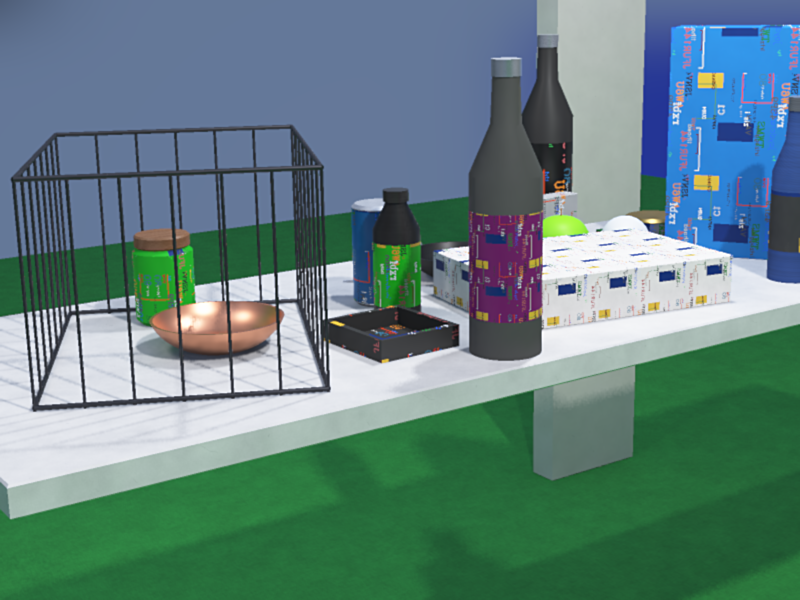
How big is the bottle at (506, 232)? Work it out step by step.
Physical size ≈ 30.2 cm
Edges: (506, 58), (506, 360)
Size in the image = 360 - 58 = 302 px
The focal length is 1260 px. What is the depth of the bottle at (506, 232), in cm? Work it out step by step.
Depth = focal length × physical size / size in the image = 1260 × 30.2 / 302 = 126.0 cm
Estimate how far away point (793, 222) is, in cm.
156.9
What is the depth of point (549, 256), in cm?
150.0
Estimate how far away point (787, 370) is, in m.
3.834
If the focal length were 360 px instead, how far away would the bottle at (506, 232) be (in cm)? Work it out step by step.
Depth = focal length × physical size / size in the image = 360 × 30.2 / 302 = 36.0 cm
